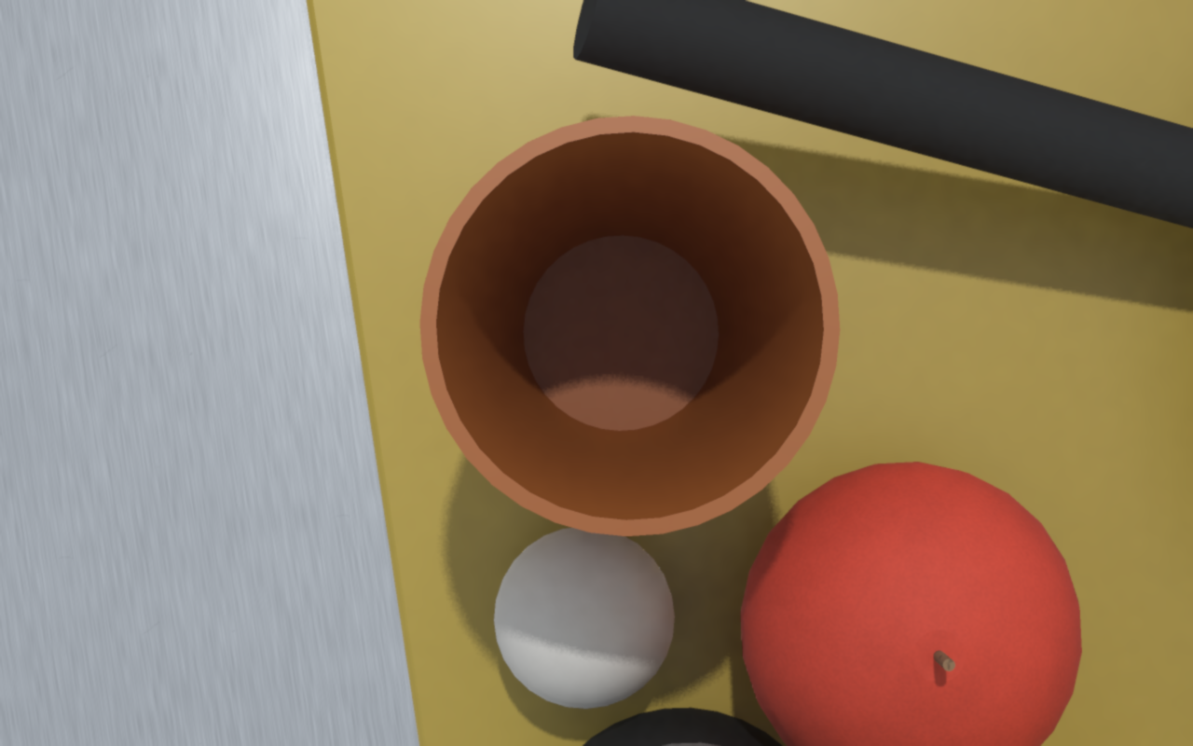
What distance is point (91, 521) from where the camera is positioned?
3.495 ft

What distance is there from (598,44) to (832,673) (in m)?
0.142

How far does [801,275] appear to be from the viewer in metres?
0.332

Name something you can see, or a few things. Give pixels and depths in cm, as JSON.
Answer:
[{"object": "cup", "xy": [629, 325], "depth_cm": 43.0}]

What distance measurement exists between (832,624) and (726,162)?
0.107 metres

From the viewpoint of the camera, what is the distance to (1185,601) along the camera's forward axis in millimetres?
435

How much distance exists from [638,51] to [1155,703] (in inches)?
8.34

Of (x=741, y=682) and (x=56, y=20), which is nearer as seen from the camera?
(x=741, y=682)

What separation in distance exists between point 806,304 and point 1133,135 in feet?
0.327

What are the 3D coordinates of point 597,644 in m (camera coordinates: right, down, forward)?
(0.000, 0.061, 0.393)

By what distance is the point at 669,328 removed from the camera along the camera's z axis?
1.411 feet

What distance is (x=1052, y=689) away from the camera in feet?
1.227

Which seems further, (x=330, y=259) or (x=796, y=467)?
(x=330, y=259)

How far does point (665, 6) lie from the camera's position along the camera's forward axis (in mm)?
361

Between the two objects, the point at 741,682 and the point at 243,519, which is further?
the point at 243,519

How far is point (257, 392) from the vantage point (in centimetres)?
106.5

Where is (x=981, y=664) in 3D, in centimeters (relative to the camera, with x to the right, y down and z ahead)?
(8.1, 6.1, 36.5)

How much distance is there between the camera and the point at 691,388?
430 millimetres
